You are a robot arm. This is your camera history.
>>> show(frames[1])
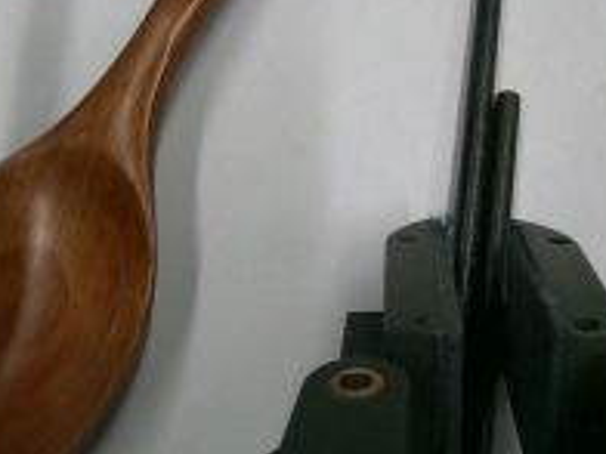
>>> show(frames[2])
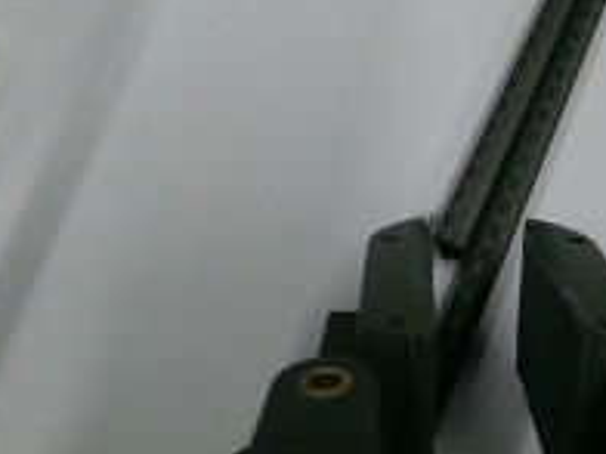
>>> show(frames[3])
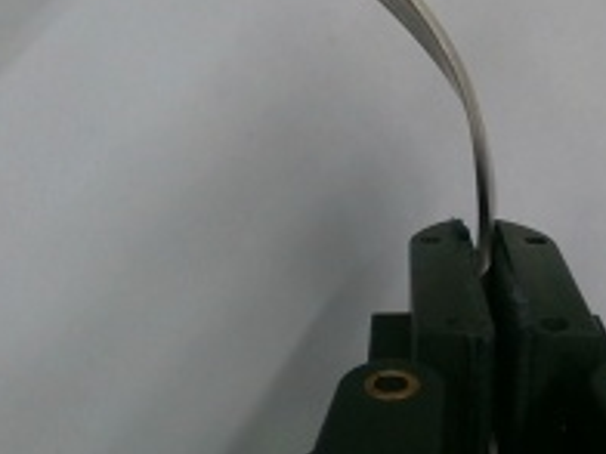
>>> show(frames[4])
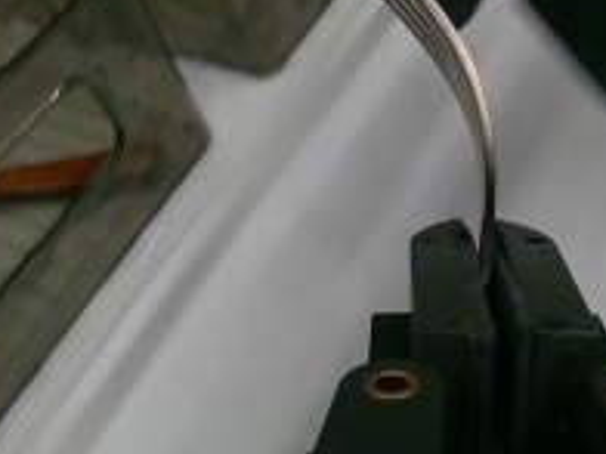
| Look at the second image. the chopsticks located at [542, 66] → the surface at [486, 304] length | 5 centimetres |
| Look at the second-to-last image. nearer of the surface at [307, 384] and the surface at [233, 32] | the surface at [307, 384] |
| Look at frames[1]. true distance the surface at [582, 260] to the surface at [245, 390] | 6 centimetres |
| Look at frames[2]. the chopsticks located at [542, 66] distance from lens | 13 centimetres |
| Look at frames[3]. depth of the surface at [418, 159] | 15 centimetres |
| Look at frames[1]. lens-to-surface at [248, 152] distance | 13 centimetres |
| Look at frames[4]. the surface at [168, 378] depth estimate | 21 centimetres |
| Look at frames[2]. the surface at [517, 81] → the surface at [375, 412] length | 9 centimetres |
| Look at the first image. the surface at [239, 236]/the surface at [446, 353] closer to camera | the surface at [446, 353] |
